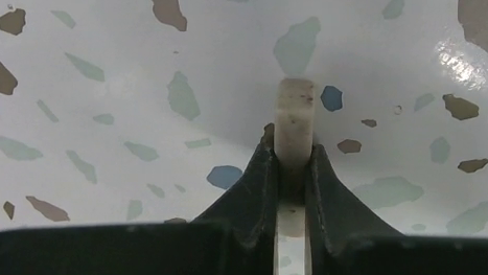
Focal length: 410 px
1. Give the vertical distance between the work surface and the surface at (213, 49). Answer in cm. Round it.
around 0 cm
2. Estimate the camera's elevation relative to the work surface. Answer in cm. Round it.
around 12 cm
